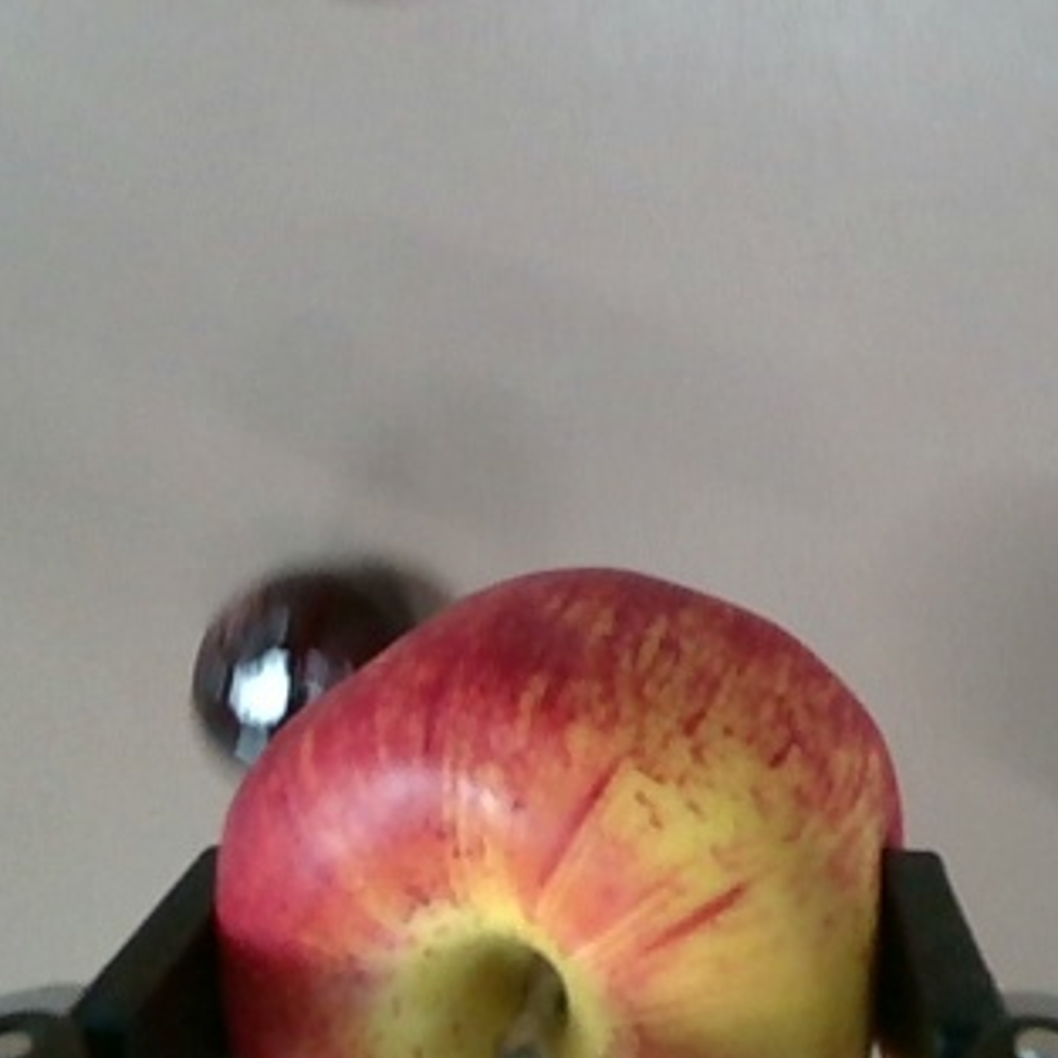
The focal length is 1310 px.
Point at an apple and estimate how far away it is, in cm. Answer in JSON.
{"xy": [552, 863], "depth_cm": 11.3}
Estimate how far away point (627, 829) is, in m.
0.11
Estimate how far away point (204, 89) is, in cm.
35.7
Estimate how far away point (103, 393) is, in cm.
39.9
